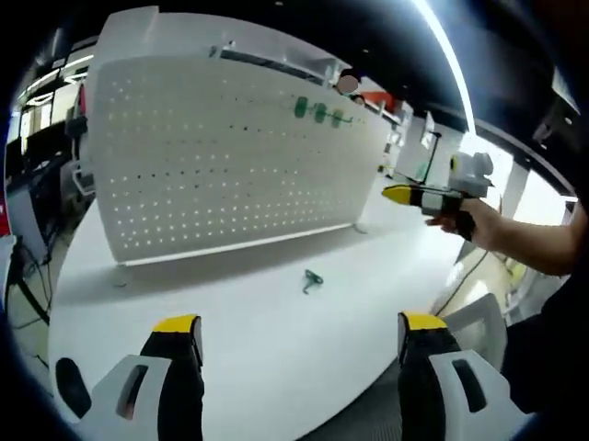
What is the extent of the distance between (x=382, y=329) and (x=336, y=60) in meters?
3.334

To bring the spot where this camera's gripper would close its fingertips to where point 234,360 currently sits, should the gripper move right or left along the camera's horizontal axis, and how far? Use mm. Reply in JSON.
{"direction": "left", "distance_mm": 85}

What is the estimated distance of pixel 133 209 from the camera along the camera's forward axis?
0.805 ft

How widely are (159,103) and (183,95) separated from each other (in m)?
0.039

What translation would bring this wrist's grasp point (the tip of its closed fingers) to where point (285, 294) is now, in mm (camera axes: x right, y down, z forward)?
(-20, 78, 222)

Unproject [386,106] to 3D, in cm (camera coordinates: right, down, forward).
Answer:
(196.8, -265.7, 345.1)

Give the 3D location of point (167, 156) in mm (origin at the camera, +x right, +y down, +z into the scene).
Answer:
(-205, -107, 243)

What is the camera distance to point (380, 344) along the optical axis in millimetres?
278

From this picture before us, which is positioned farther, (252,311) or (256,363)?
(252,311)

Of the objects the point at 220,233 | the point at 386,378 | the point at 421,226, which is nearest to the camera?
the point at 386,378

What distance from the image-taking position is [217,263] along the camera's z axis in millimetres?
370

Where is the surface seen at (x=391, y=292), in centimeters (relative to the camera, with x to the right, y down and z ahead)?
(22.0, 15.9, 40.3)

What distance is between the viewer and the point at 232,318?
274 millimetres

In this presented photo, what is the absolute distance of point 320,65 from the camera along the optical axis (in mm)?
2309

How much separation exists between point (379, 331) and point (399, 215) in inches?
29.26

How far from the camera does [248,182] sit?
1.180 ft

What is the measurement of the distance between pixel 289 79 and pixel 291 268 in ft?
1.243

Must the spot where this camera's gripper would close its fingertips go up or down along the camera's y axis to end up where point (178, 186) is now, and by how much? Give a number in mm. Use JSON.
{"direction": "up", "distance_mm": 115}

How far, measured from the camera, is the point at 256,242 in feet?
1.482

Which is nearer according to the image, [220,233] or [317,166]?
[220,233]

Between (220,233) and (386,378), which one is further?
(220,233)

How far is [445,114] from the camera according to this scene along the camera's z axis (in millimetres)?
3232

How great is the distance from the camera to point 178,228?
31.7cm

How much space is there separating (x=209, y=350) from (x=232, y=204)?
26.4cm

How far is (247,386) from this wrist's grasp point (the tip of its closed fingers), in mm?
182

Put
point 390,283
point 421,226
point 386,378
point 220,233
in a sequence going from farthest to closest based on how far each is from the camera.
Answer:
point 421,226, point 390,283, point 220,233, point 386,378

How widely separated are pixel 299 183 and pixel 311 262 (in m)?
0.182
